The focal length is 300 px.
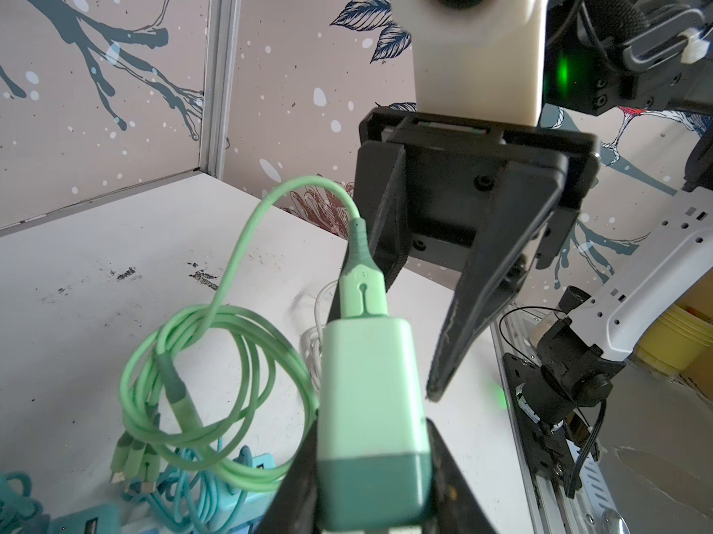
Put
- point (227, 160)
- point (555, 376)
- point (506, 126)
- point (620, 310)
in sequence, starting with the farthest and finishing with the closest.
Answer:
point (227, 160) → point (555, 376) → point (620, 310) → point (506, 126)

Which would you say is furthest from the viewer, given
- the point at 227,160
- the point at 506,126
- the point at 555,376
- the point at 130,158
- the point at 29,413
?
the point at 227,160

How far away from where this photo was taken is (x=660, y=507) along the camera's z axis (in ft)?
1.288

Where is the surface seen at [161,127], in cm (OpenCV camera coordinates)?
(-38.4, -25.8, 60.5)

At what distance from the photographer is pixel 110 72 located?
482 mm

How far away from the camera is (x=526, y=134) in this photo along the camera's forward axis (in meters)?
0.118

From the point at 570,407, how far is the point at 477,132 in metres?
0.435

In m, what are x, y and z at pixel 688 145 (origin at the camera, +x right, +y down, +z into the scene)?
(0.599, -0.206, 0.507)

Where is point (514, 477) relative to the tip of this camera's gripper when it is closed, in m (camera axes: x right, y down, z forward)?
(0.189, 0.193, 0.268)

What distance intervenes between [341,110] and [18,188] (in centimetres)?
52.0

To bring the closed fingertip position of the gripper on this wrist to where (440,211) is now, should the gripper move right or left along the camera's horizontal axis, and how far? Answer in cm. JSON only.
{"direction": "right", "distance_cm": 3.6}

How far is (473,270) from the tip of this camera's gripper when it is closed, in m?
0.059

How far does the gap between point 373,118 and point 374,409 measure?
123 mm

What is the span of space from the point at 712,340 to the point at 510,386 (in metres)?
0.476

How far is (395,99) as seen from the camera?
1.945 feet

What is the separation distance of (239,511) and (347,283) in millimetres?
195

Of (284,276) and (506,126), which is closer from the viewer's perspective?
(506,126)

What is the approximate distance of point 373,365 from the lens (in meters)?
0.076

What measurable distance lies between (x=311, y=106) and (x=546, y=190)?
0.640 metres

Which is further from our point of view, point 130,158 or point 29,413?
point 130,158

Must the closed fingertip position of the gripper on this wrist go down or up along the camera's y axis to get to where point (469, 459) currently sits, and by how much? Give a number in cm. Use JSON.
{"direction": "down", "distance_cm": 17.0}

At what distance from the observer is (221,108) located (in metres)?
0.687

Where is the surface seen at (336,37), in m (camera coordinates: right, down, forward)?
(-0.038, -0.415, 0.573)

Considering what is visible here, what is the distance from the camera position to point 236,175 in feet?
2.528

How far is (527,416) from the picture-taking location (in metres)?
0.434

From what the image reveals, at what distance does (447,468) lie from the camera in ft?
0.234

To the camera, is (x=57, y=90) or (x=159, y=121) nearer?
(x=57, y=90)
